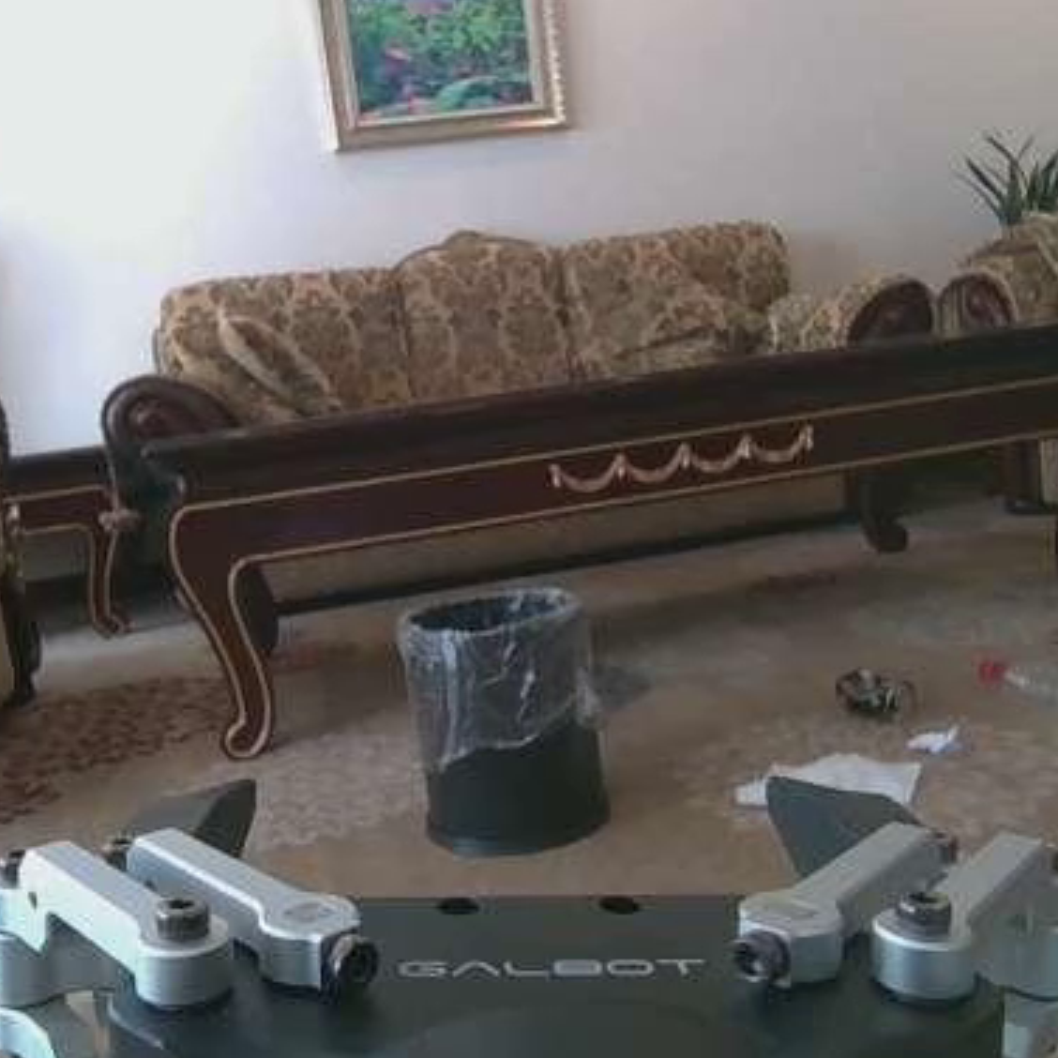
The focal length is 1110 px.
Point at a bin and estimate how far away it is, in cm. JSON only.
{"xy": [505, 716], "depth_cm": 122.6}
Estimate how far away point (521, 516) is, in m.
1.73
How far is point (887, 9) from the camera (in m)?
3.86
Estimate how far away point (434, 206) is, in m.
3.70
